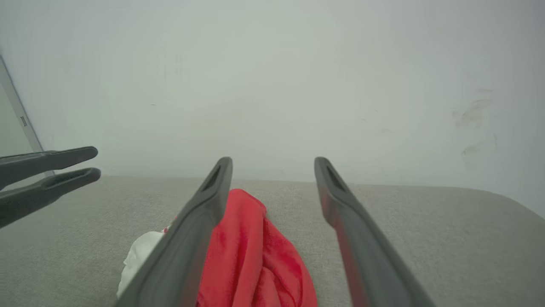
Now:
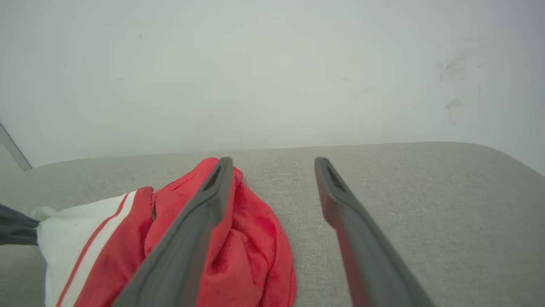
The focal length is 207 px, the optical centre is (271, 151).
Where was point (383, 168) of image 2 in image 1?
[401, 213]
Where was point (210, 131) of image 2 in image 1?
[231, 159]
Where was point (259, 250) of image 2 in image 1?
[286, 290]
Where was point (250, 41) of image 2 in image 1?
[277, 81]
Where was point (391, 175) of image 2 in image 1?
[409, 222]
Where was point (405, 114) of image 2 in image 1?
[421, 156]
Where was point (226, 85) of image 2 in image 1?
[250, 118]
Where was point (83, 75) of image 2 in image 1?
[120, 99]
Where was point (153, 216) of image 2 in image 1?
hidden
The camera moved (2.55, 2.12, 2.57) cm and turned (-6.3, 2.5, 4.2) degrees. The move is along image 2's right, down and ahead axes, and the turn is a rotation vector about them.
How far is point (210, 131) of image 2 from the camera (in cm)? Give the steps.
In image 1: (231, 159)
Lens distortion: small
Without the rotation = (231, 159) rotated by (6.3, -2.5, -4.2) degrees = (221, 139)
Shift in x = 221 − 210 = 11 px
Pixels from centre = 221 − 271 = -50 px
Depth = (focal length × move right − pixels from centre × move ahead) ÷ shift = (207 × 2.55 − (-50) × 2.57) ÷ 11 = (527.85 − (-128.5)) ÷ 11 = 656.35 ÷ 11 = 59.7 cm
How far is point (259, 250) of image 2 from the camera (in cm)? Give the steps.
In image 1: (286, 290)
Lens distortion: small
Without the rotation = (286, 290) rotated by (6.3, -2.5, -4.2) degrees = (285, 258)
Shift in x = 285 − 259 = 26 px
Pixels from centre = 285 − 271 = 14 px
Depth = (focal length × move right − pixels from centre × move ahead) ÷ shift = (207 × 2.55 − 14 × 2.57) ÷ 26 = (527.85 − 35.98) ÷ 26 = 491.87 ÷ 26 = 18.9 cm
